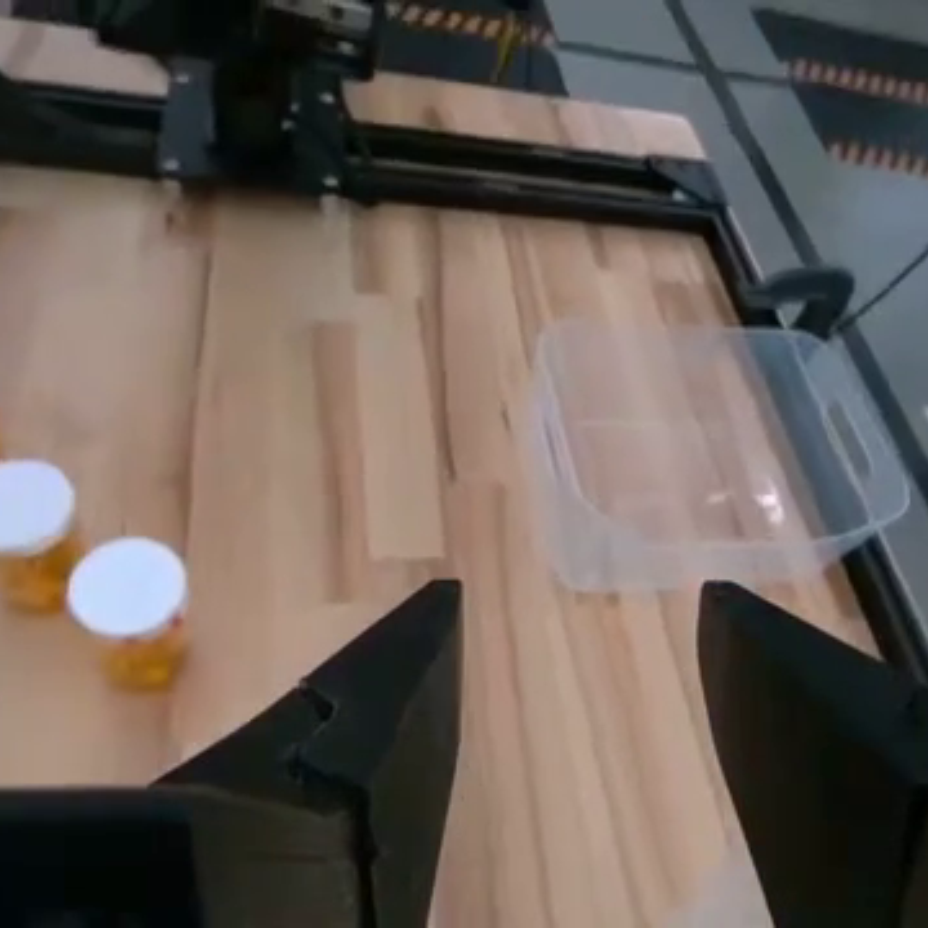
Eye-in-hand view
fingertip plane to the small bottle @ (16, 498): 23 cm
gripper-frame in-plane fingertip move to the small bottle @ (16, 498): left by 22 cm, then down by 8 cm
